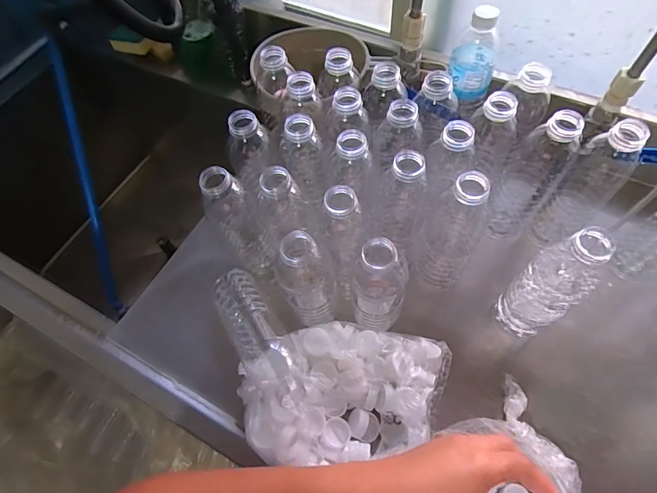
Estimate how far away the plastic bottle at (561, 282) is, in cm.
43.1
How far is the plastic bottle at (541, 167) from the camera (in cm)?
50.4
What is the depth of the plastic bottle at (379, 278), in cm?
43.6
